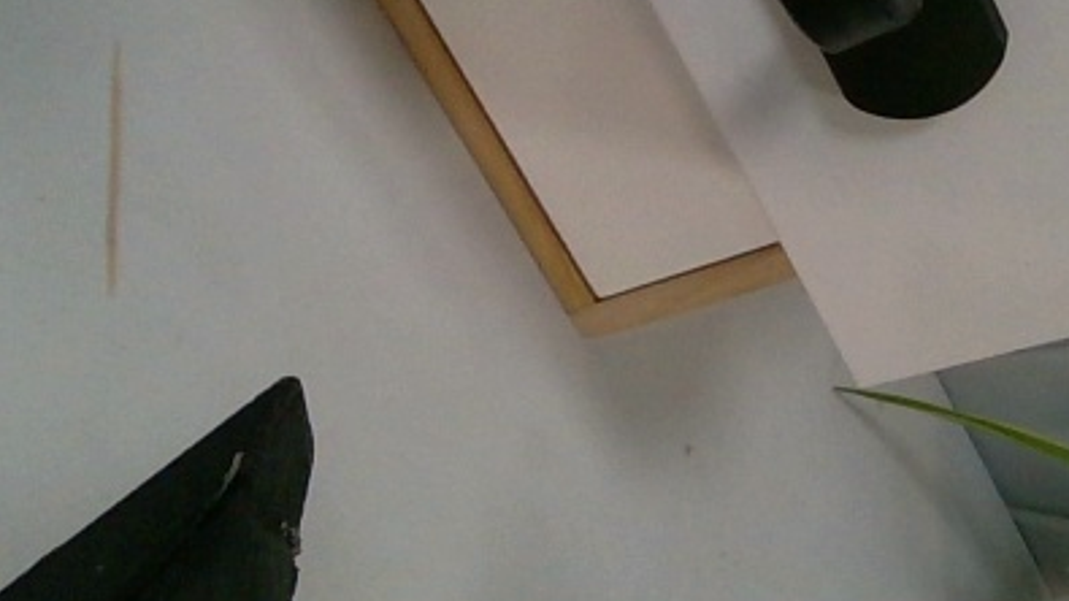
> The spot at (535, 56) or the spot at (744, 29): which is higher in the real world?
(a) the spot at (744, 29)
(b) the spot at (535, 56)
a
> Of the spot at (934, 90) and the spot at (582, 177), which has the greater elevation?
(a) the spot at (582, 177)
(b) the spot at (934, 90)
b
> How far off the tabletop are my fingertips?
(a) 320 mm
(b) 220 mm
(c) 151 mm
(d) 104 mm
c
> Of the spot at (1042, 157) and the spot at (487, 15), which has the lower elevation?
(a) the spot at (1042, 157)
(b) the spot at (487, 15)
b
